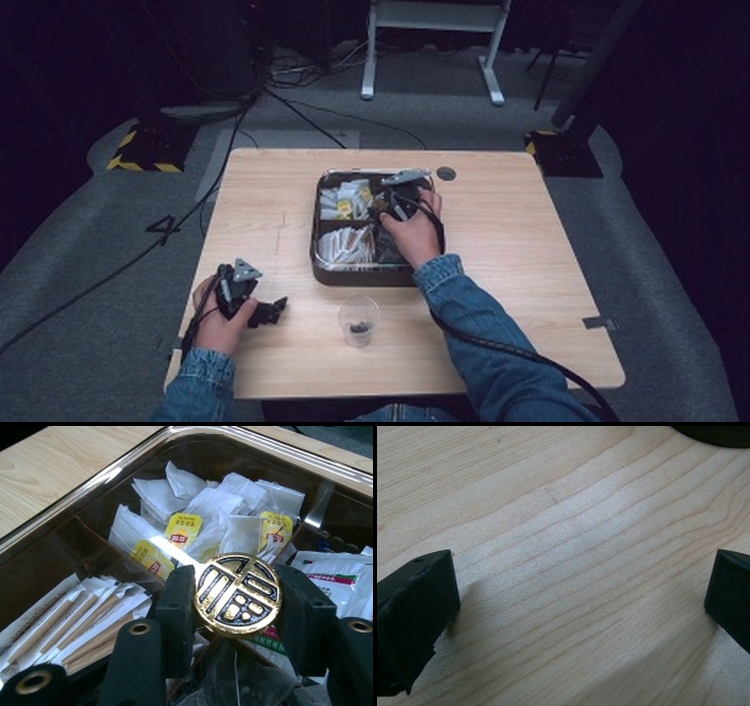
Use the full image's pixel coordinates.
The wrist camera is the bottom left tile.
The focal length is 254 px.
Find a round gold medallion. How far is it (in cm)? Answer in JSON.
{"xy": [237, 594], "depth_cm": 9.1}
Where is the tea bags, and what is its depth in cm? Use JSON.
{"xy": [222, 514], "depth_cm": 17.0}
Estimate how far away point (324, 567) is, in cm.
17.0
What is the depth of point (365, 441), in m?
1.395
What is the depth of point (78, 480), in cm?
27.7
